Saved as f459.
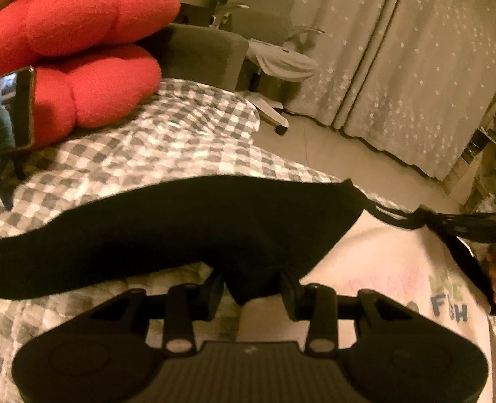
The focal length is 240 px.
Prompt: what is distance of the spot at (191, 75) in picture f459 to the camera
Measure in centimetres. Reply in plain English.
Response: Roughly 43.9 cm from the viewpoint.

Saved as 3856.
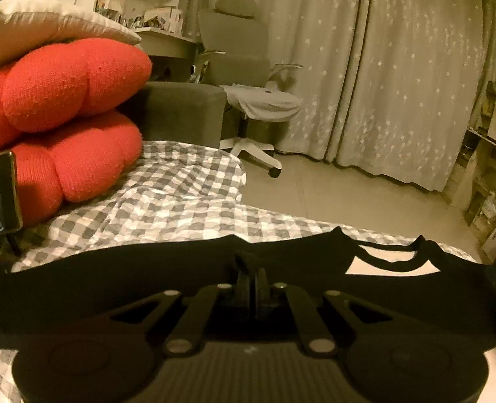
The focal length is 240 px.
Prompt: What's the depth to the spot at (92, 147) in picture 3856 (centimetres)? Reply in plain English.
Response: 27.7 cm.

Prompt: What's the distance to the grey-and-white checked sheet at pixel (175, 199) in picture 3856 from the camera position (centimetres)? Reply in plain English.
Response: The grey-and-white checked sheet at pixel (175, 199) in picture 3856 sits about 33.9 cm away.

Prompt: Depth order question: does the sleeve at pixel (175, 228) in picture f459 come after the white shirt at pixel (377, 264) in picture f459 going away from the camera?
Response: No

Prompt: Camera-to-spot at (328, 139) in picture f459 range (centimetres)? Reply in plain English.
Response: Close to 153.7 cm.

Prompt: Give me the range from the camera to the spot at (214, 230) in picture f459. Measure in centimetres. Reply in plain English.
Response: Maybe 17.1 cm.

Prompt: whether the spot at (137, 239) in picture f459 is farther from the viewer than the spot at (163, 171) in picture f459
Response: No

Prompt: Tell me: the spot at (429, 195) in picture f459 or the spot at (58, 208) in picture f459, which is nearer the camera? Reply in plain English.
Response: The spot at (58, 208) in picture f459 is closer.

